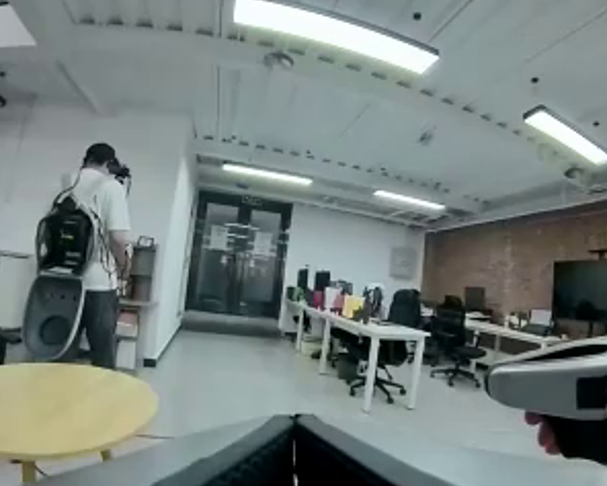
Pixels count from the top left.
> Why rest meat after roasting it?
Resting lets the juices settle, so less is lost when the meat is cut.
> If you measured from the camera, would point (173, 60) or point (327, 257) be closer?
point (173, 60)
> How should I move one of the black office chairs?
Roll it gently by its backrest.
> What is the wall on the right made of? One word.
Brick
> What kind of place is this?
It is an office with desks, chairs and ceiling lights.
